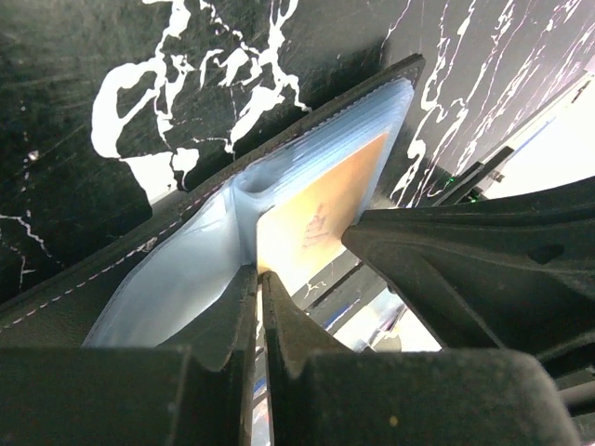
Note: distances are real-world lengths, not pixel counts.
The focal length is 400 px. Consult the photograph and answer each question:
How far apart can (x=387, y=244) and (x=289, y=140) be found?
0.08 metres

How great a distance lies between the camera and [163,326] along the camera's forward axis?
0.401ft

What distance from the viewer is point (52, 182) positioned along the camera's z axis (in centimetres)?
7.4

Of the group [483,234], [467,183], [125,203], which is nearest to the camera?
[125,203]

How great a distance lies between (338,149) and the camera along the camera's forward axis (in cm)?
12.3

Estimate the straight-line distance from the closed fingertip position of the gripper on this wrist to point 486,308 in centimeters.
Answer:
8.6

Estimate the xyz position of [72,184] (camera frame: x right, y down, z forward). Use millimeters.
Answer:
(-46, -8, 78)

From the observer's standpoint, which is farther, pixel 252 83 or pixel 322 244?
pixel 322 244

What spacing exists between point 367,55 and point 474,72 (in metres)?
0.12

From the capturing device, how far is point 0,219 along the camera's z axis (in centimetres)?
7.1

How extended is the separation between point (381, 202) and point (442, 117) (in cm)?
5.7

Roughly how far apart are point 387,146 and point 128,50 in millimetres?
103

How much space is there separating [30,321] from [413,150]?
0.20 m

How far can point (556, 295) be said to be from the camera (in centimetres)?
13.7

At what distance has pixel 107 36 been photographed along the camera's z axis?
6.5 cm

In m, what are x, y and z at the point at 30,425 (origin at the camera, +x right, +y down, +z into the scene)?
(-0.020, 0.015, 0.028)

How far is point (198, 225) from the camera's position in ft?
0.36

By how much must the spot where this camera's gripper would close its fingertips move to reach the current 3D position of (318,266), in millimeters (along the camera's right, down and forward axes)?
(25, 1, 45)

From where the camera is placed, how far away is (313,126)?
0.12 metres

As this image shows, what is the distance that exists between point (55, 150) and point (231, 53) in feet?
0.14

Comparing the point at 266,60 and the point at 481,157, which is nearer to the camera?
the point at 266,60

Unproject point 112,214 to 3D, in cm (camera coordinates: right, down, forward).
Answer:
(-4.4, -0.2, 9.1)

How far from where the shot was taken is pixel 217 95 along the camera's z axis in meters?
0.09

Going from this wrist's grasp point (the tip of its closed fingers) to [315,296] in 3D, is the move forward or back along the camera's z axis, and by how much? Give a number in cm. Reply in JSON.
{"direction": "forward", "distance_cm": 13.3}

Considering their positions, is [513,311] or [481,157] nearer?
[513,311]

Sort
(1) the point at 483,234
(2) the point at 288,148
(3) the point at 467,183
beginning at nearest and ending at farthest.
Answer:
(2) the point at 288,148 → (1) the point at 483,234 → (3) the point at 467,183

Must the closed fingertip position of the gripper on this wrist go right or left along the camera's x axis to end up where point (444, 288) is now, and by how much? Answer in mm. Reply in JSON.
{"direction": "right", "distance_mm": 73}
